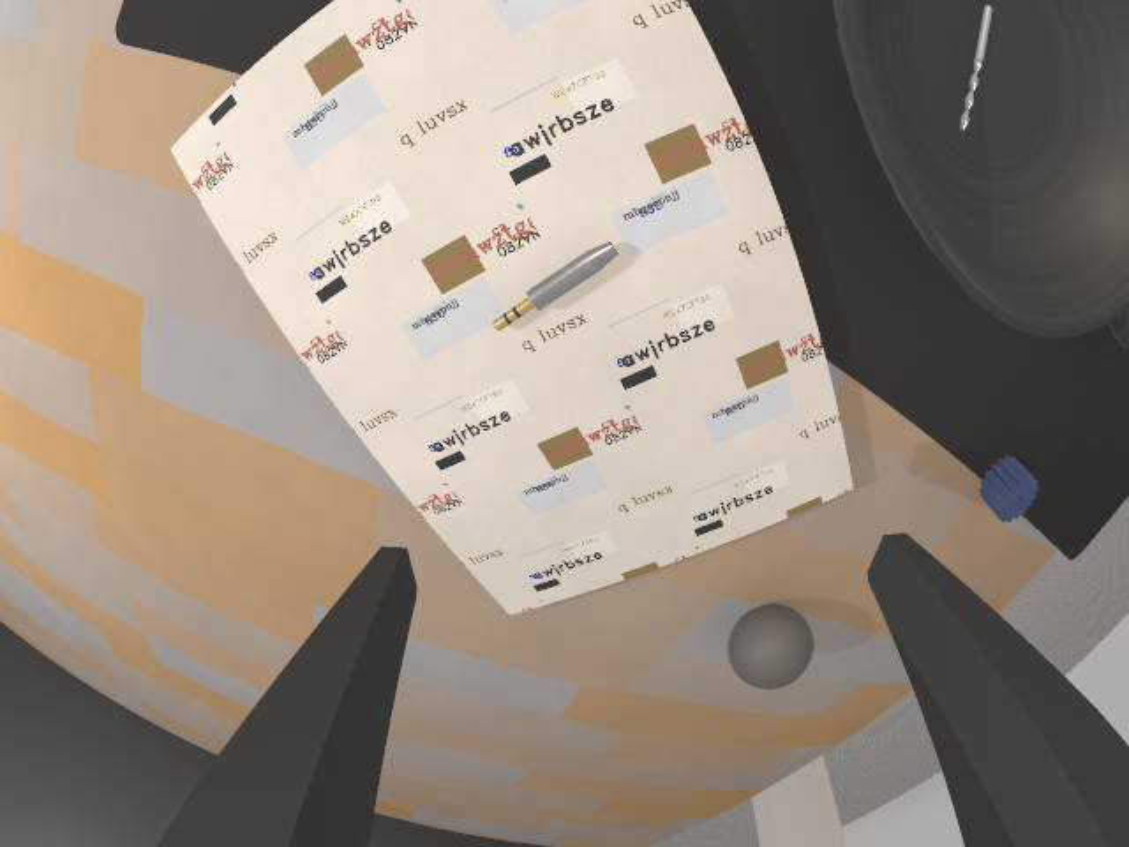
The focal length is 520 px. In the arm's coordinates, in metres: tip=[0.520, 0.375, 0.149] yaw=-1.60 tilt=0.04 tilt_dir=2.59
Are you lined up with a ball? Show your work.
Ball: at (770, 646)
Spot straight below the gripper: (622, 356)
Offset right in the image ≈ 0.075 m
Offset up in the image ≈ -0.127 m
Image right, in the arm's axes = (cos(yaw), sin(yaw)) = (cos(-1.60), sin(-1.60)) = (-0.029, -1.000)
Image up, in the arm's axes = (-sin(yaw), cos(yaw)) = (1.000, -0.029)
Move = offset right × image right + offset up × image up = 0.075 × (-0.029, -1.000) + (-0.127) × (1.000, -0.029) = (-0.129, -0.071) m
New position = tip + move = (0.520, 0.375) + (-0.129, -0.071) = (0.391, 0.304) m
Distance to move = √((-0.129)² + (-0.071)²) = 0.147 m
Lined up (within 0.02 m)? 0.147 ≥ 0.02, so no
